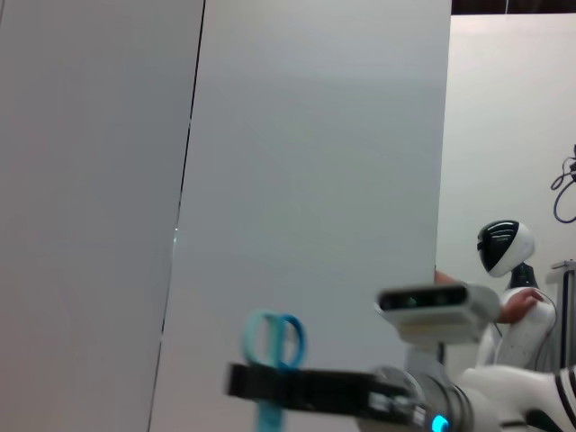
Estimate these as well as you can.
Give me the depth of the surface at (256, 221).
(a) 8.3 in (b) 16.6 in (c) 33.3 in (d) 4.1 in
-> (c) 33.3 in
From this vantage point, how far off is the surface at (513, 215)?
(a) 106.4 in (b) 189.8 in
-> (a) 106.4 in
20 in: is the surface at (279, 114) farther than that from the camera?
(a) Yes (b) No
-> (a) Yes
